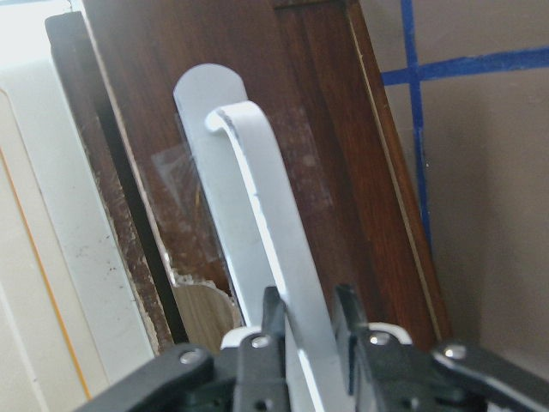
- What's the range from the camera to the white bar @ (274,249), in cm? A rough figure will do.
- ~14 centimetres
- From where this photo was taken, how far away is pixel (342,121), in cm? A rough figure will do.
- ~28 centimetres
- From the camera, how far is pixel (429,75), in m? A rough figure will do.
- ~0.25 metres
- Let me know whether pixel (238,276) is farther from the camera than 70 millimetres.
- yes
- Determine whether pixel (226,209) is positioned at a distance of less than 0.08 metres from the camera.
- no
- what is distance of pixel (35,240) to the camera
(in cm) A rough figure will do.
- ~21 centimetres
